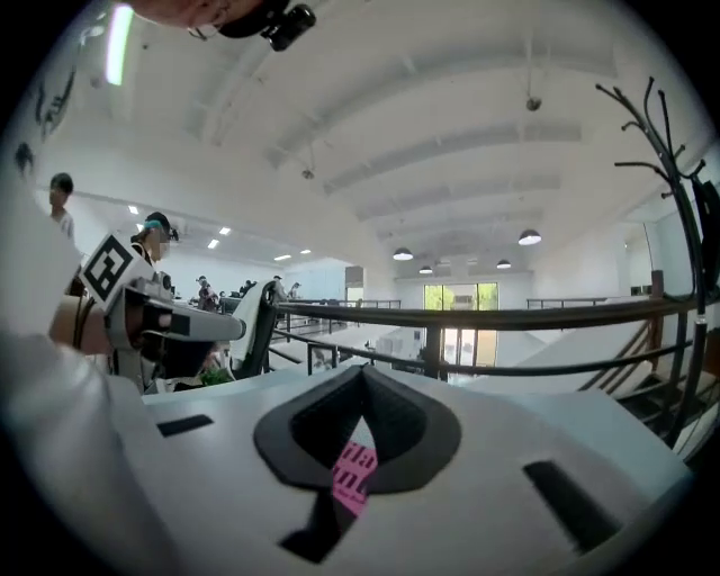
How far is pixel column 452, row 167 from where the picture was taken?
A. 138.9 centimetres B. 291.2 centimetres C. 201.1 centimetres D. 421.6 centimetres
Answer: B
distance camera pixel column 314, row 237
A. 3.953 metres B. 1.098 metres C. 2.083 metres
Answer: A
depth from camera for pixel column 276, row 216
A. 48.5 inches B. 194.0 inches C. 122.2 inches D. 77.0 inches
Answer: C
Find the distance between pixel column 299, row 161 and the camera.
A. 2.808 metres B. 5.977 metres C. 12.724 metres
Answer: A
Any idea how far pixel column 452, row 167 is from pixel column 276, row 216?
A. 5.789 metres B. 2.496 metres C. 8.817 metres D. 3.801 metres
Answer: D
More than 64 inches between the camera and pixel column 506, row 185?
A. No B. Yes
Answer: B
